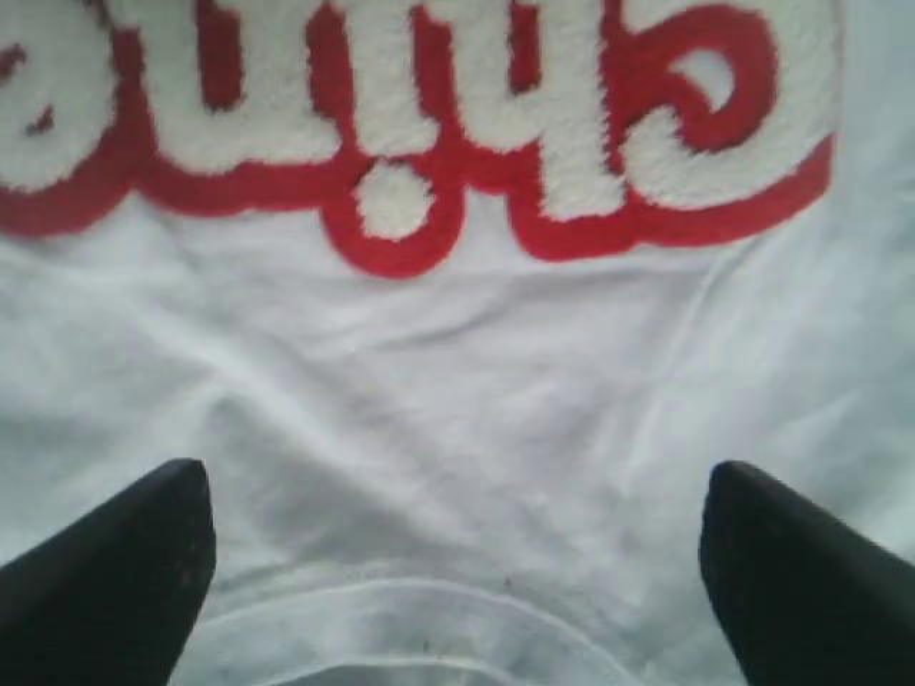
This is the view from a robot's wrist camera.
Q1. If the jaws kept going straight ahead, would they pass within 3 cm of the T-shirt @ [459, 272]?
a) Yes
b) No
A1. a

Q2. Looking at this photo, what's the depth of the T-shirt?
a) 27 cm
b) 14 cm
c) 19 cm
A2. c

